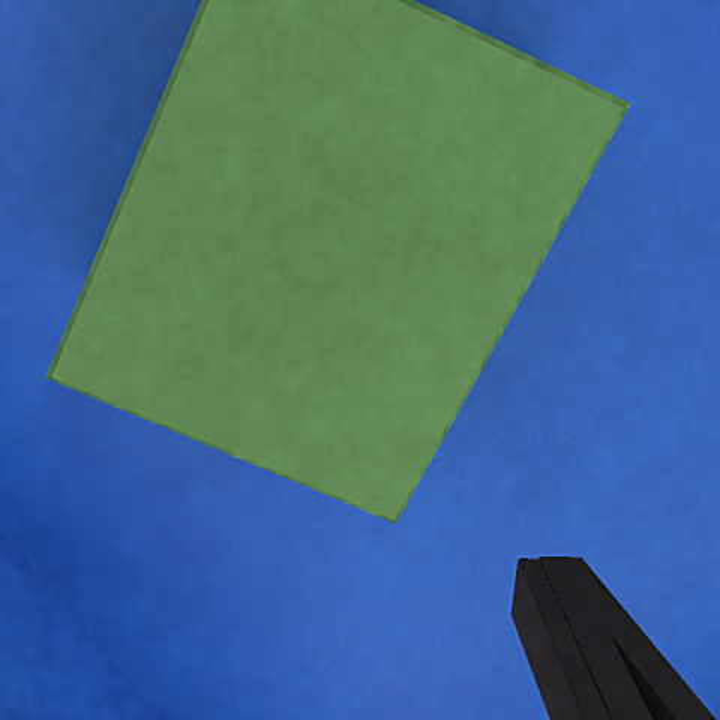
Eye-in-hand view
Query: How should the TCP move, along its own three axes, to reach the box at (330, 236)?
Result: right 2.2 cm / up 2.6 cm / forward 3.8 cm
Query: I'm the arm. In my wrist camera, how far is the point at (90, 42) above or below where I'm pointing?
Result: up 4.4 cm
Query: If we only count the gripper's forward direction, how far is the bin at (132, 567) from the fingertips?
Result: 7.6 cm
Query: Identify whether the end effector should move up or down in the wrist image to point at the point at (698, 78).
Result: up
Query: Measured only along the gripper's pointing direction, how far away from the fingertips is the point at (698, 78)?
Result: 7.9 cm
Query: Lateral offset direction of the point at (90, 42) relative to the TCP: left or right?
Result: left
Query: After a 5 cm push forward along its pointing axis, is the end effector still shy of the point at (90, 42)? Reply YES or NO.
Result: YES
Query: Left or right of the claw is the point at (698, 78)?
Result: right
